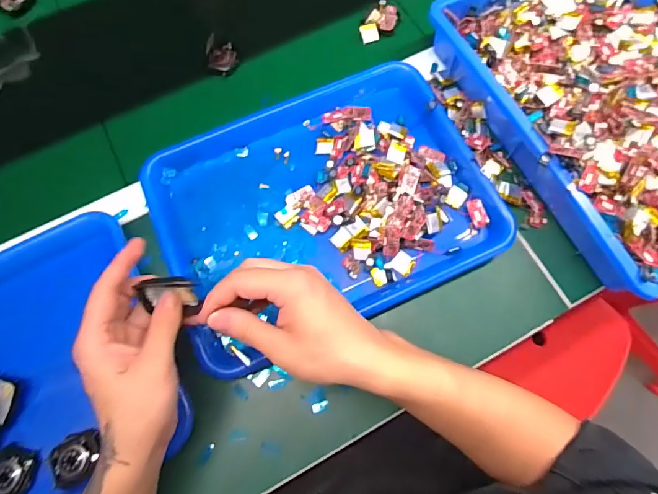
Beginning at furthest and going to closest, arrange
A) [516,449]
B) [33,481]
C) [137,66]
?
[137,66] → [33,481] → [516,449]

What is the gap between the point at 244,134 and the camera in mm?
460

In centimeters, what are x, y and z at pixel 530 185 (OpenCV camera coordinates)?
(21.6, -6.7, 44.0)

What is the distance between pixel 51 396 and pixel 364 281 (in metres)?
0.315

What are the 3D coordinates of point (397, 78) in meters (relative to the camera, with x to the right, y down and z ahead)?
(0.078, -0.192, 0.459)

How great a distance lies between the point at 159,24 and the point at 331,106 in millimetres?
880

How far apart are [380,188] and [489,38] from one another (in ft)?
0.683

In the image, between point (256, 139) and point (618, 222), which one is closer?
point (618, 222)

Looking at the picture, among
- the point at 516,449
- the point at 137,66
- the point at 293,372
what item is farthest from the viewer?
the point at 137,66

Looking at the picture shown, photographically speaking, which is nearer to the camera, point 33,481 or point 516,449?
point 516,449

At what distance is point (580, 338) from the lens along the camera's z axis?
0.693 meters

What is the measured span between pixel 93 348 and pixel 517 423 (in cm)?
31.1

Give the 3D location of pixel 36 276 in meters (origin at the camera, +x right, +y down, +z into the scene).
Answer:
(-0.305, 0.030, 0.433)

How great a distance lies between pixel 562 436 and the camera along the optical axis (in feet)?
1.057

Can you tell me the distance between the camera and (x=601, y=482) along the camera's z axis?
29.2 cm

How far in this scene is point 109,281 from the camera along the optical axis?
29.9 centimetres

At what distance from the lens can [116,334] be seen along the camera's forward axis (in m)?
0.299

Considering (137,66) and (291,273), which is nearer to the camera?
(291,273)

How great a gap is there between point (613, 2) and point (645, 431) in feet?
4.851

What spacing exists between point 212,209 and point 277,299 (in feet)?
0.703

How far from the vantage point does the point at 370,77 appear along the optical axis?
1.513 ft

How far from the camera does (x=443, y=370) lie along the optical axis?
0.314 meters

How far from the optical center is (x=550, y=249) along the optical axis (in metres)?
0.430
